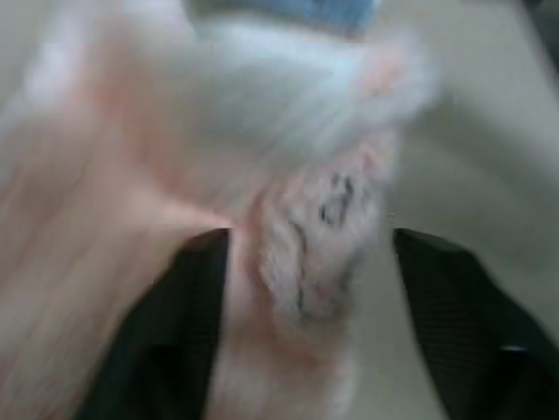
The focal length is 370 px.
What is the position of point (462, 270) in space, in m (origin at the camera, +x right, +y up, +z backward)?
(0.038, -0.012, -0.076)

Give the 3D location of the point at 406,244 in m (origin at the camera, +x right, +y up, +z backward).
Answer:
(0.034, -0.009, -0.100)

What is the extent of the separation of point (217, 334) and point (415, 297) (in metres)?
0.049

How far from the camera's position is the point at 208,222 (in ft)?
0.354

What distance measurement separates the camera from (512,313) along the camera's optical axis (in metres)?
0.068

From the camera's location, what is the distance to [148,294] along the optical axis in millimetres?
70

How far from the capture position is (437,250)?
0.083 m

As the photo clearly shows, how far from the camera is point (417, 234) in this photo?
97 millimetres

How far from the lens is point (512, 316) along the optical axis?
6.7cm

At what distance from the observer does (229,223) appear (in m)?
0.108

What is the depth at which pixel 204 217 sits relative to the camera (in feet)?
0.357

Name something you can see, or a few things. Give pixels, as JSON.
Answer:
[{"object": "pink towel", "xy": [114, 209]}]
